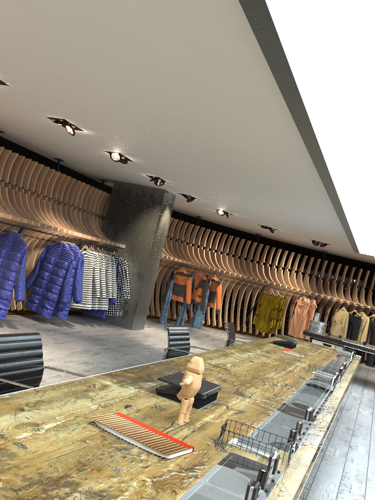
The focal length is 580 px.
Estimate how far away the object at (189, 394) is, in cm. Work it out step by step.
Opposite edges: (200, 357), (176, 423)
True span: about 31.3 cm
Span in pixels = sqrt((200 - 176)^2 + (423 - 357)^2) = 70 px
Distance = focal length * true span / span in pixels = 580 * 31.3 / 70 = 259.3 cm
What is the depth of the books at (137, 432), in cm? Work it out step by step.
Opposite edges: (99, 416), (183, 454)
True span: about 36.0 cm
Span in pixels = sqrt((183 - 99)^2 + (454 - 416)^2) = 92 px
Distance = focal length * true span / span in pixels = 580 * 36.0 / 92 = 227.0 cm
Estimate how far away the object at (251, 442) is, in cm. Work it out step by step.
Opposite edges: (221, 427), (293, 452)
True span: about 32.5 cm
Span in pixels = sqrt((293 - 221)^2 + (452 - 427)^2) = 76 px
Distance = focal length * true span / span in pixels = 580 * 32.5 / 76 = 248.0 cm
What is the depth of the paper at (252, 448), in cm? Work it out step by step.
Opposite edges: (231, 439), (276, 454)
True span: about 20.4 cm
Span in pixels = sqrt((276 - 231)^2 + (454 - 439)^2) = 47 px
Distance = focal length * true span / span in pixels = 580 * 20.4 / 47 = 251.7 cm
